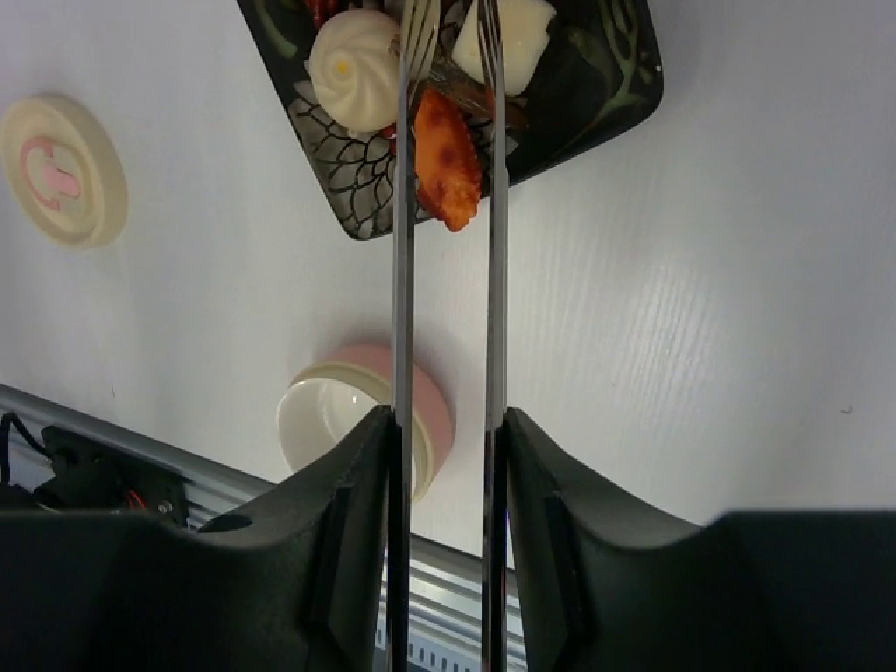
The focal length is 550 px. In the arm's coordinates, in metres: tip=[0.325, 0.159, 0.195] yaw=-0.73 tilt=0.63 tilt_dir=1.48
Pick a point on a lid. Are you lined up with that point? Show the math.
Lid: pixel (60, 160)
Spot straight below the gripper: (582, 265)
Offset right in the image ≈ -0.394 m
Offset up in the image ≈ 0.052 m
Image right, in the arm's axes = (cos(yaw), sin(yaw)) = (cos(-0.73), sin(-0.73)) = (0.745, -0.667)
Image up, in the arm's axes = (-sin(yaw), cos(yaw)) = (0.667, 0.745)
Move = offset right × image right + offset up × image up = -0.394 × (0.745, -0.667) + 0.052 × (0.667, 0.745) = (-0.259, 0.302) m
New position = tip + move = (0.325, 0.159) + (-0.259, 0.302) = (0.066, 0.461) m
Length of the move = √((-0.259)² + 0.302²) = 0.398 m
Lined up (within 0.02 m)? 0.398 ≥ 0.02, so no
